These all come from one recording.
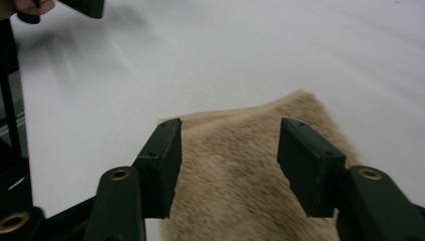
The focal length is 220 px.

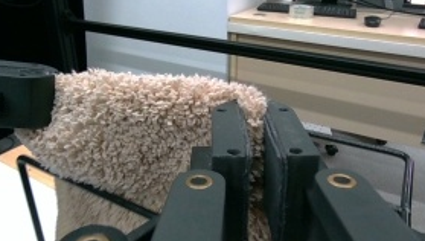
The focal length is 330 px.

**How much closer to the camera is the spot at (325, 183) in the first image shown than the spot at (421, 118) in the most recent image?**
1.121 meters

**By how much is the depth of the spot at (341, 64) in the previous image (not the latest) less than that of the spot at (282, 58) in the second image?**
0.815 meters

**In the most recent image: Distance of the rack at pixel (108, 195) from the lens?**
~0.143 meters

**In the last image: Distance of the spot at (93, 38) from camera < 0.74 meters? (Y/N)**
N

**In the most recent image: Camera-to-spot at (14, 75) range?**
~0.136 meters

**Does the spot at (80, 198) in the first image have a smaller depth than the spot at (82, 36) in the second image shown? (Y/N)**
Y

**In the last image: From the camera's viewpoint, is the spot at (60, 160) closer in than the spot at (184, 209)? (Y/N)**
N

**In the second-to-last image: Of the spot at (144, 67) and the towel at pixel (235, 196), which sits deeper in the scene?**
the spot at (144, 67)

